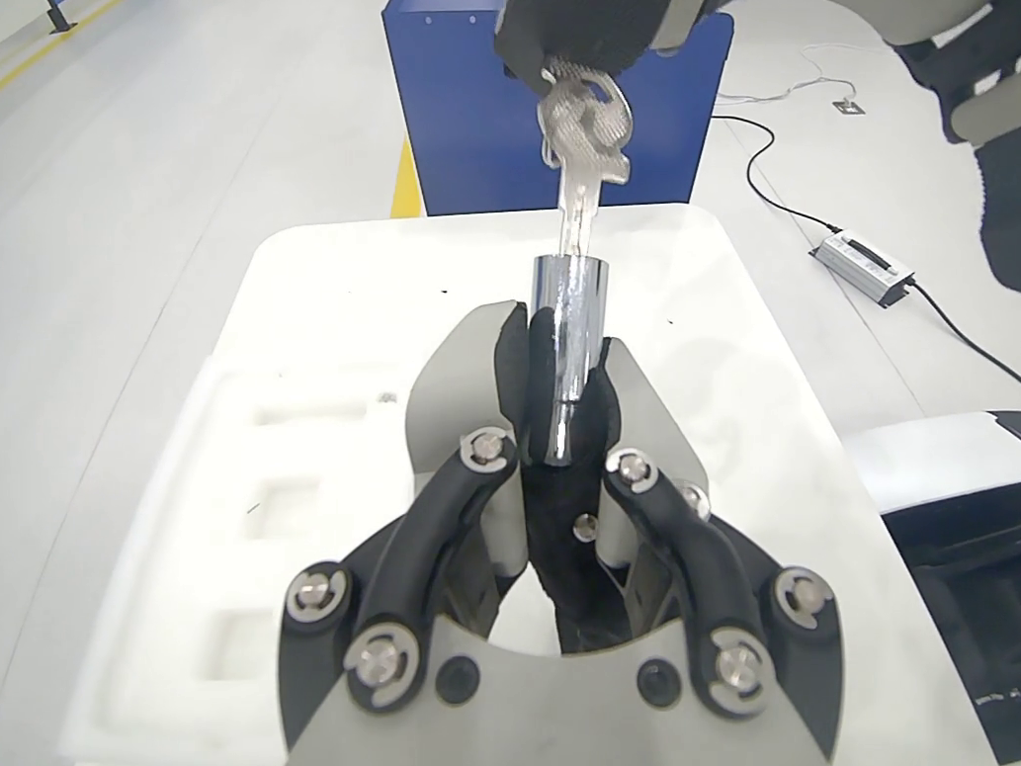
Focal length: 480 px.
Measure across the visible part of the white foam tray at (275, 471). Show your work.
Real size ≈ 28.4 cm
Opposite edges: (157, 762), (334, 370)
Size in the image = √((334 − 157)² + (762 − 370)²) = 430 px
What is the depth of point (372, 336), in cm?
49.8
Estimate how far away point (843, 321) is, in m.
1.382
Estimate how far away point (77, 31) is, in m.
2.812
